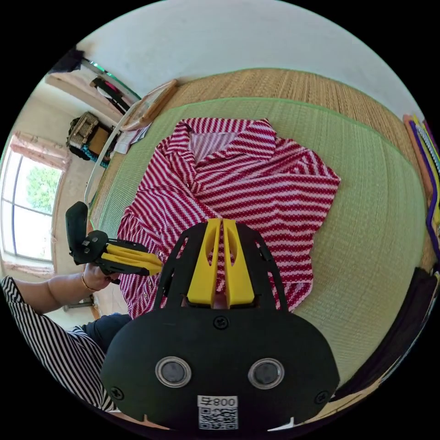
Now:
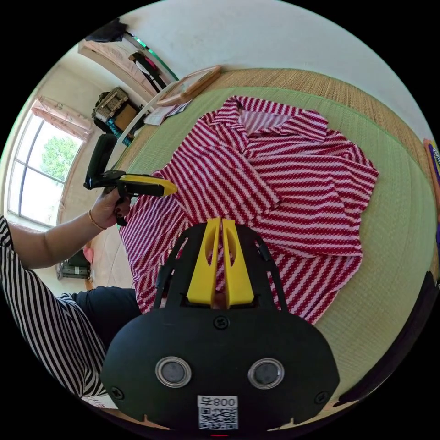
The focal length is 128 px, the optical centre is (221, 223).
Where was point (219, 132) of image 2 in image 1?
[173, 162]
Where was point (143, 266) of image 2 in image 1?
[132, 296]
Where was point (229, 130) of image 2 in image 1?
[181, 159]
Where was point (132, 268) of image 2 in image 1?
[125, 297]
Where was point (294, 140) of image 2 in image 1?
[240, 162]
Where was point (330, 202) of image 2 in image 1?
[273, 230]
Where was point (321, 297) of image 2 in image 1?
hidden
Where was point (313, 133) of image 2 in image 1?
[260, 148]
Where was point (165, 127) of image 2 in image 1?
[131, 155]
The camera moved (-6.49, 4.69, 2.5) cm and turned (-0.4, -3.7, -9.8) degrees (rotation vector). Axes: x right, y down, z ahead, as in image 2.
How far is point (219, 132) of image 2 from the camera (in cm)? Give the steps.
Match in image 1: (173, 162)
Lens distortion: too large to triangulate
Depth ≈ 24.3 cm
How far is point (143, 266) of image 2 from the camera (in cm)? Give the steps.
Match in image 1: (132, 296)
Lens distortion: too large to triangulate
Depth ≈ 23.7 cm
